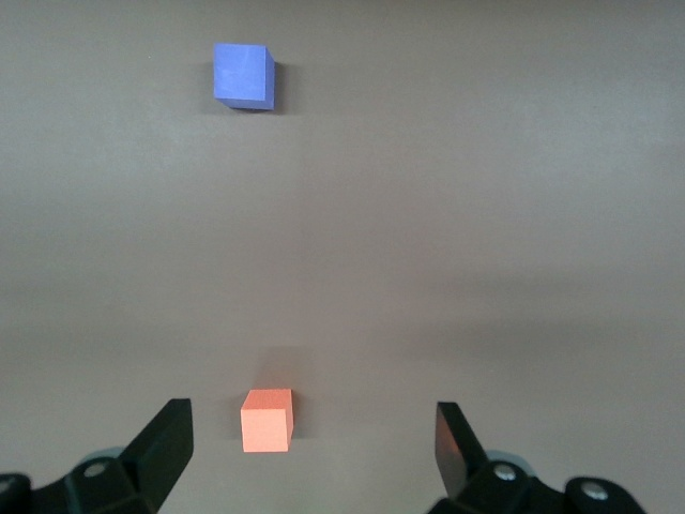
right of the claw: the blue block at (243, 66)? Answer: No.
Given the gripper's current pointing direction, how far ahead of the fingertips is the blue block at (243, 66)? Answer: 33.5 cm.
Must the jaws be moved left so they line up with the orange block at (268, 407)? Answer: Yes.
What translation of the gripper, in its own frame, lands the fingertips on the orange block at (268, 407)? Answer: 8.9 cm to the left; 18.5 cm down; 37.4 cm forward.
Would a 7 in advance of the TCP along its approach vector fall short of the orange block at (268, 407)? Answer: Yes.
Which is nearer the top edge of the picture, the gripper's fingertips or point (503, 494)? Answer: The gripper's fingertips.
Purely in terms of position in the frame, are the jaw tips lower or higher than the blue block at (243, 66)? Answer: Lower.
